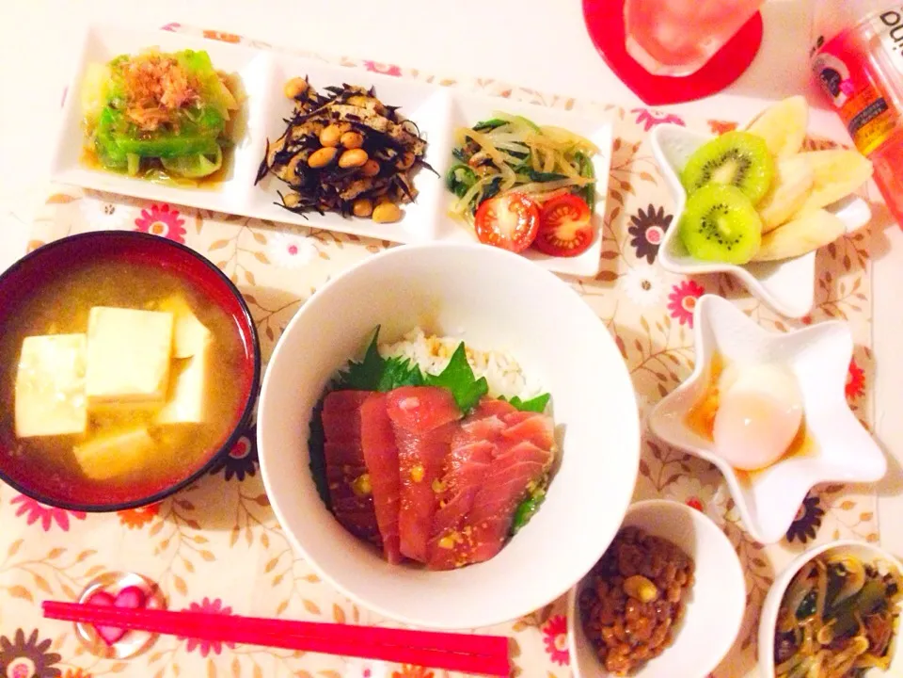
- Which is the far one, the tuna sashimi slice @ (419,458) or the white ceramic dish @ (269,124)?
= white ceramic dish
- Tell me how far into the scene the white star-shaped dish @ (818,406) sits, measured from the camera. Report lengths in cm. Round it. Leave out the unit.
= 43
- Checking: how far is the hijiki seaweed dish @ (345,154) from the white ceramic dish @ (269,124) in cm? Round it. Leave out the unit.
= 5
